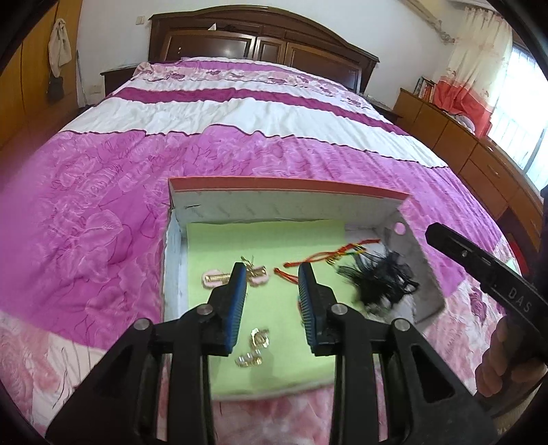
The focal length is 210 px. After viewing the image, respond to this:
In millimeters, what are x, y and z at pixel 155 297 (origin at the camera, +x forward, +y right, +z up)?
(162, -105, -73)

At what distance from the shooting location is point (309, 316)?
0.268 feet

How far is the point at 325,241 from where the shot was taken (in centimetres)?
25.0

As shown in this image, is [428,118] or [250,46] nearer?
[250,46]

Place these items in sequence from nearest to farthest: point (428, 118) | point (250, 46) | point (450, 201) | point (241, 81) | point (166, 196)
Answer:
point (166, 196) → point (450, 201) → point (241, 81) → point (250, 46) → point (428, 118)

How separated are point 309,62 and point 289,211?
69.67 inches

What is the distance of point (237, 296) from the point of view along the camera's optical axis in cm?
9.0

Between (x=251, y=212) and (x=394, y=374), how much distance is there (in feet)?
0.603

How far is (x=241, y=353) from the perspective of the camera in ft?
0.491

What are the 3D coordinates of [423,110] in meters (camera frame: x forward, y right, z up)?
(1.461, 1.504, 1.069)

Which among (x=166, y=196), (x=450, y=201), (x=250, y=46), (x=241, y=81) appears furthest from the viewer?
(x=250, y=46)

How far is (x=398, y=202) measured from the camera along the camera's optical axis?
0.771 feet

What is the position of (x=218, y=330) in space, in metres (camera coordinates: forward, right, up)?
(0.070, -0.020, -0.042)

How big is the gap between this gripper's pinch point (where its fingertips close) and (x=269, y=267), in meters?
0.084

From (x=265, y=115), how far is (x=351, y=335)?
549mm

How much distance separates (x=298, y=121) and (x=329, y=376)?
1.908ft

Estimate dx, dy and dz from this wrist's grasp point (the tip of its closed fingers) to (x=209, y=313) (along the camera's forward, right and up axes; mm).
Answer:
(-57, -24, -2)

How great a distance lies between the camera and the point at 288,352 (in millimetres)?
159

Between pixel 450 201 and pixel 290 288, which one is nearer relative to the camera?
pixel 290 288

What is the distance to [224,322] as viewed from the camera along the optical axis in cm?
7.3

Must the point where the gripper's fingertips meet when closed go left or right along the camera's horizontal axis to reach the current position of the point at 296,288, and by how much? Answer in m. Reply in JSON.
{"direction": "right", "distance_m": 0.026}

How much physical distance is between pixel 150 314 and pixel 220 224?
0.373 ft

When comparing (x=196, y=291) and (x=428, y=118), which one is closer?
(x=196, y=291)

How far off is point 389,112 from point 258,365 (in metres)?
2.213

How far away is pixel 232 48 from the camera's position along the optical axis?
122.5 centimetres

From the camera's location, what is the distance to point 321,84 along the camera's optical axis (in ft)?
3.779

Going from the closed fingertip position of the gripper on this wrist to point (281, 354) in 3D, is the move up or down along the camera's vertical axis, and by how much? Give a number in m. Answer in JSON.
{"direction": "down", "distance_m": 0.084}
